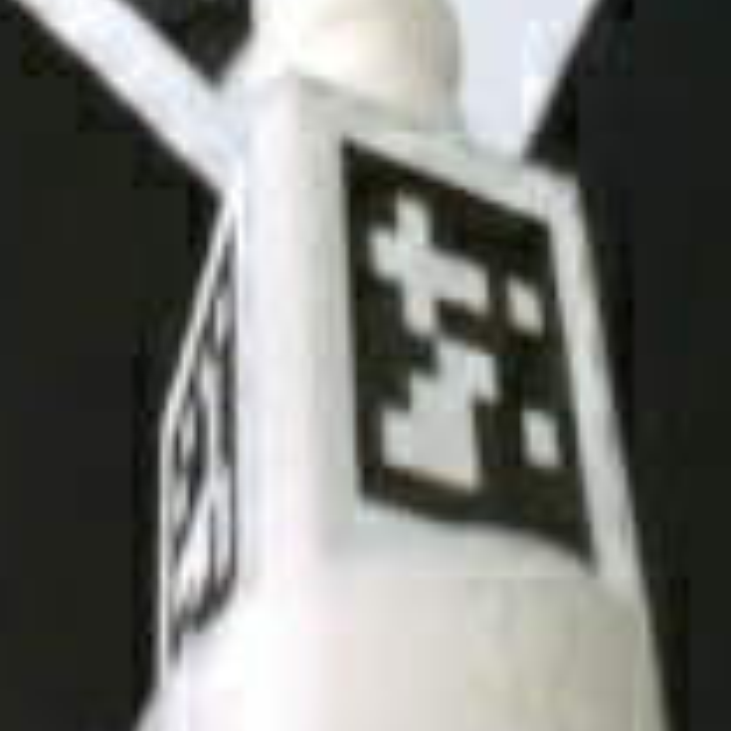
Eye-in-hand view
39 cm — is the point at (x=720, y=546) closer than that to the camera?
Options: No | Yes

Yes

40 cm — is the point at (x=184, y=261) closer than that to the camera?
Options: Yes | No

Yes

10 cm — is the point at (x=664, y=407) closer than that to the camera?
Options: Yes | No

No

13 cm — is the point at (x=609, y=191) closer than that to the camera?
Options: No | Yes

No

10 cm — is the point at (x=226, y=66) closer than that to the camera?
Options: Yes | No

No

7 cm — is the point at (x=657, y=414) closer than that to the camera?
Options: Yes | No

No

